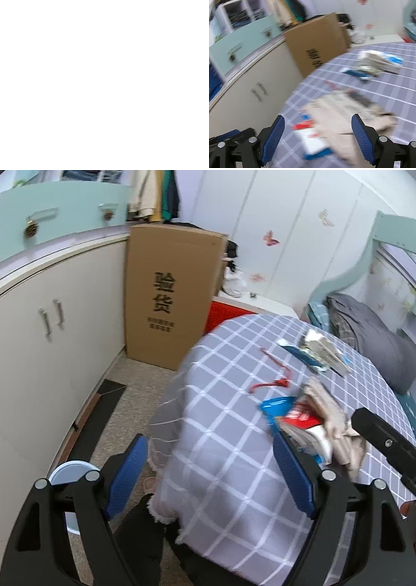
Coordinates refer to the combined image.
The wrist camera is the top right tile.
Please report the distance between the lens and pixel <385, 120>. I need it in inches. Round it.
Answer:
About 5 inches from the camera.
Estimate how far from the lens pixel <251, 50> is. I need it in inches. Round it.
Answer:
That's 33 inches.
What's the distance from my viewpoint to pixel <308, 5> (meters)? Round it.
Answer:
That's 1.27 meters.
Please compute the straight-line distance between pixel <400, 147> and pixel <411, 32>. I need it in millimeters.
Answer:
Looks like 1455 millimeters.
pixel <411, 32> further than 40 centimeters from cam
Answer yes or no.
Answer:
yes
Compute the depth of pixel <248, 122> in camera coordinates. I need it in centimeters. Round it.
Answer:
Approximately 68 centimeters.
